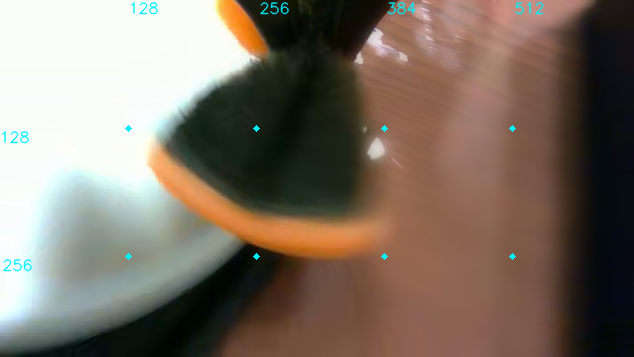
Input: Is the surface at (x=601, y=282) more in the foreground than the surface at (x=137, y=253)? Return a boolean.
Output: false
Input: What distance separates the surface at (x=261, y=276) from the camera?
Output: It's about 0.113 metres away.
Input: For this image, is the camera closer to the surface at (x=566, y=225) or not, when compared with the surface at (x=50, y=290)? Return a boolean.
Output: false
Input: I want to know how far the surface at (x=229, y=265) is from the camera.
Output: The surface at (x=229, y=265) sits about 0.110 metres away.
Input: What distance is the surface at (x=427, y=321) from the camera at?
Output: That's 0.117 metres.
